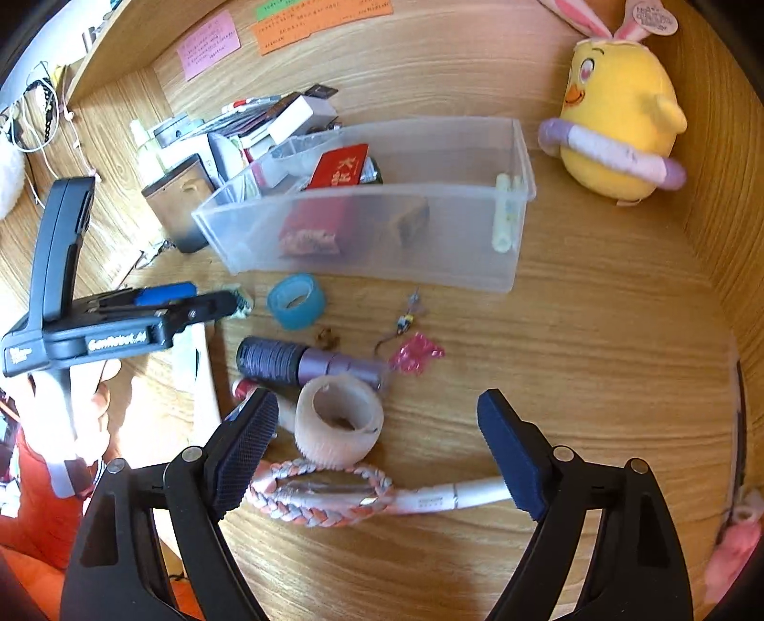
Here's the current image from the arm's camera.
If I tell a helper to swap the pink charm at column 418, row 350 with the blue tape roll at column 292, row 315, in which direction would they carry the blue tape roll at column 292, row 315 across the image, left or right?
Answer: right
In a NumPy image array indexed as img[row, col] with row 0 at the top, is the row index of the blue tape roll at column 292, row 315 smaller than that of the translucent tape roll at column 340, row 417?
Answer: yes
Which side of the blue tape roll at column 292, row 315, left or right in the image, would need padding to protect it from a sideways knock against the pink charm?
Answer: right
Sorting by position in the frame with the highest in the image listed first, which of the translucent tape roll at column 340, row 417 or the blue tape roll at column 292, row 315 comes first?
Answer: the blue tape roll
